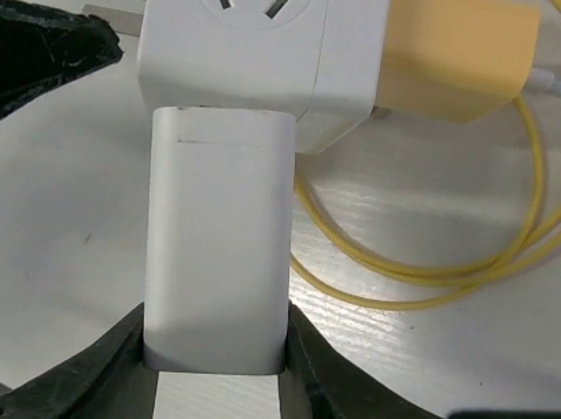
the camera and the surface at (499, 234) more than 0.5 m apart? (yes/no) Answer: no
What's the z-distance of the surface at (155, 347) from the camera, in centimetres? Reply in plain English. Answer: In camera coordinates, the surface at (155, 347) has a depth of 11.3 cm.
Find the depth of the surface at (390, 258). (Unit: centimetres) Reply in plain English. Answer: From the lens, the surface at (390, 258) is about 22.0 cm away.
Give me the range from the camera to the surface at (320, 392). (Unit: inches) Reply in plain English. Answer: From where the picture was taken, the surface at (320, 392) is about 3.3 in away.
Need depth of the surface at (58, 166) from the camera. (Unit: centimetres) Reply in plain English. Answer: In camera coordinates, the surface at (58, 166) has a depth of 30.7 cm.
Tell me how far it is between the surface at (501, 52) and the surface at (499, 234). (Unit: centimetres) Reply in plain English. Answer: The surface at (501, 52) and the surface at (499, 234) are 8.2 cm apart.
